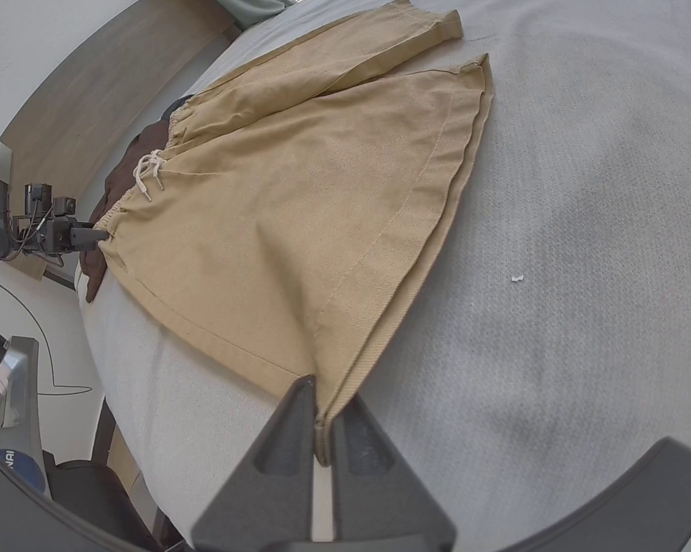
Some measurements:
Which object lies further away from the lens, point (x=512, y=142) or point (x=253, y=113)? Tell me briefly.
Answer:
Seen from the camera, of point (x=512, y=142) and point (x=253, y=113) the further one is point (x=253, y=113).
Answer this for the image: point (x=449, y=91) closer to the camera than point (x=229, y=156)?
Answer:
Yes
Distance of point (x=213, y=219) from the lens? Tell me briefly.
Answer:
Point (x=213, y=219) lies at roughly 19.3 cm from the camera.
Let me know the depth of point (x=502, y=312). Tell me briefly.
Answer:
Along the camera's viewing axis, point (x=502, y=312) is 9.0 cm out.
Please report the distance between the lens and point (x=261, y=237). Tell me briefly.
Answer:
Along the camera's viewing axis, point (x=261, y=237) is 15.3 cm out.
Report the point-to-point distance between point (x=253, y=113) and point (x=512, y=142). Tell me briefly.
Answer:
Straight-line distance, point (x=253, y=113) to point (x=512, y=142): 23.7 cm.
